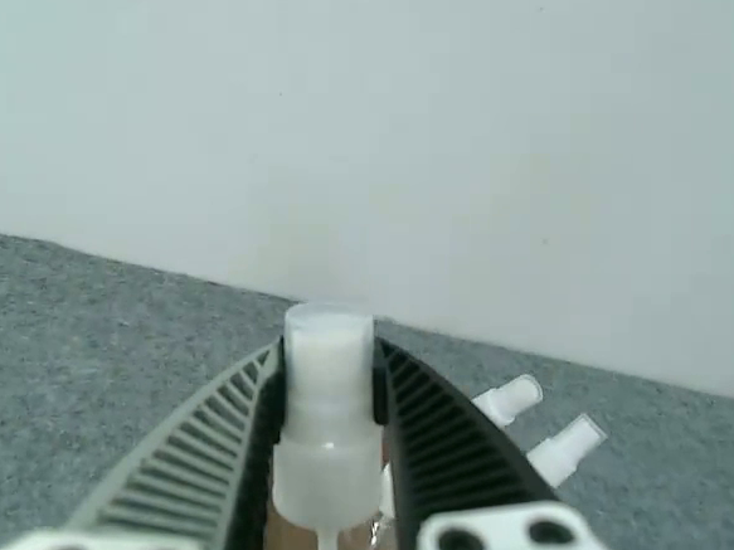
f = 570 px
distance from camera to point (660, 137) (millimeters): 465
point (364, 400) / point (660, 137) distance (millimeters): 436
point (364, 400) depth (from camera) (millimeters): 128
